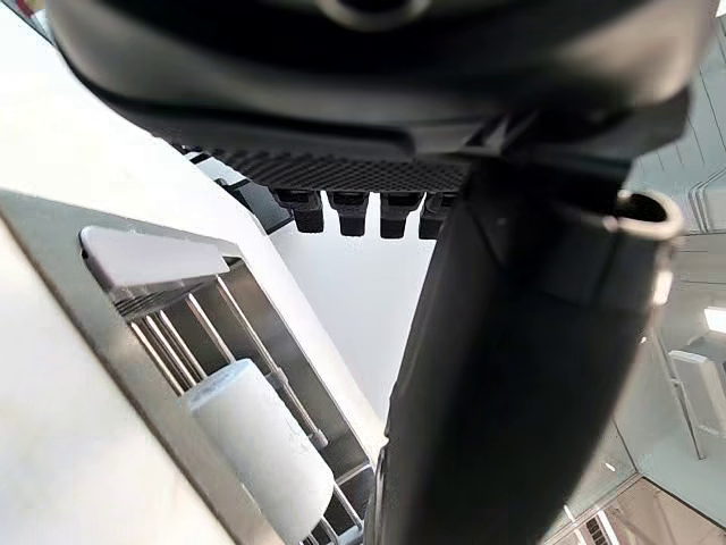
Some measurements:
Guess how far pixel (x=90, y=371) is from the lens. Answer in m.
0.112m
Guess how far pixel (x=432, y=428) is from the lens. Answer in m.
0.060m
Guess how far pixel (x=627, y=100) is from the lens. Answer in m.
0.044m
